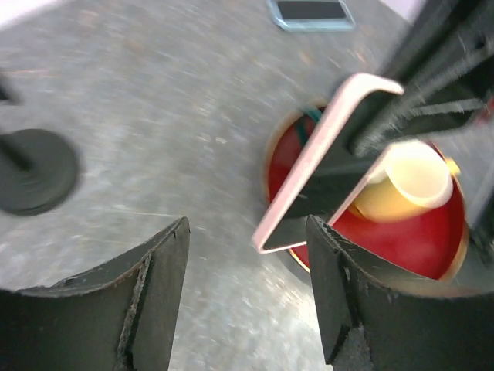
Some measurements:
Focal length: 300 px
Q: Left/right offset of the glossy red round tray near (x=426, y=243) with respect to the end effector?
A: Something like 253 mm right.
Q: The pink-cased phone near (x=359, y=85) and the black round-based stand near (x=38, y=161), which one is more close to the robot fingers?
A: Should be the pink-cased phone.
Q: Tell me the gap between the fingertips and the pink phone near (x=280, y=231).
A: 84 mm from the fingertips.
Q: How far ahead of the fingertips, in the direction they point, is the glossy red round tray near (x=426, y=243)?
A: I'd say 130 mm.
